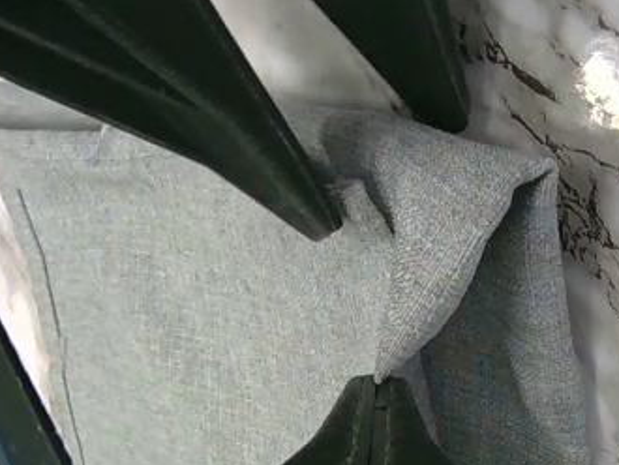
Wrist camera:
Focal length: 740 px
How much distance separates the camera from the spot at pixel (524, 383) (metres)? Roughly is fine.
Roughly 0.16 m
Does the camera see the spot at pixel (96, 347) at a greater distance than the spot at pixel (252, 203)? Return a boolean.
True
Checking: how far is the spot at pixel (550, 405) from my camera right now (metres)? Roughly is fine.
Roughly 0.16 m
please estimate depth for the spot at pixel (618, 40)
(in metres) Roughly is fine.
Roughly 0.14 m
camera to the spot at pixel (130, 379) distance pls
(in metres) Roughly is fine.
Roughly 0.30 m
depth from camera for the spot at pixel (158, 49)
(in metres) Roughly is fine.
Roughly 0.11 m
